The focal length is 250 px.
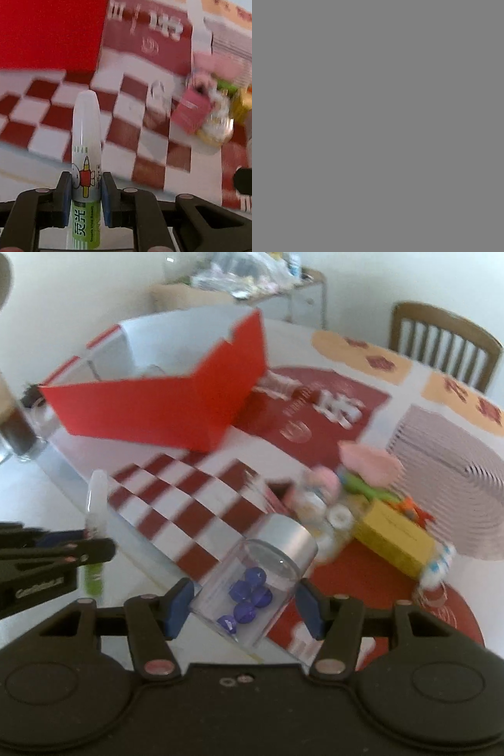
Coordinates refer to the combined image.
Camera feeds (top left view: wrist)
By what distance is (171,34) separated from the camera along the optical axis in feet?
1.262

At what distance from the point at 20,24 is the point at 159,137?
0.582 ft

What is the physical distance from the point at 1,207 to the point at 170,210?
0.066 m

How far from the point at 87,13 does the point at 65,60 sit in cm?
6.6

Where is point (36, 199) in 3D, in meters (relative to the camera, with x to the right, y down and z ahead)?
(-0.033, 0.028, 0.089)

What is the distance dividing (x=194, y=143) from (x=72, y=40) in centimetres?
16.8

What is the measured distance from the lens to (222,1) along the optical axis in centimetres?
55.5

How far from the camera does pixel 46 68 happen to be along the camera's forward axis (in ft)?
0.894

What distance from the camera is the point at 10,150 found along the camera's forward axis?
0.215 m

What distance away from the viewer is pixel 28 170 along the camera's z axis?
0.209 meters

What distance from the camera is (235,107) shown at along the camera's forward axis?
11.69 inches

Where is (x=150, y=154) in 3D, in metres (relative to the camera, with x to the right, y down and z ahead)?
(0.024, 0.027, 0.245)

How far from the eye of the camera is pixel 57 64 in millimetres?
270

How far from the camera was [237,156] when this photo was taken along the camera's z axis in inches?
10.94

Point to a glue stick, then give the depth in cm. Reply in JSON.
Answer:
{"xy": [86, 142], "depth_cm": 13.4}

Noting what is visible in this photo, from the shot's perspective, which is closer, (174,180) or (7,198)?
(7,198)

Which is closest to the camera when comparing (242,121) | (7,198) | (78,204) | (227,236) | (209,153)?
(227,236)

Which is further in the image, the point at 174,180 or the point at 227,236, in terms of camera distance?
the point at 174,180
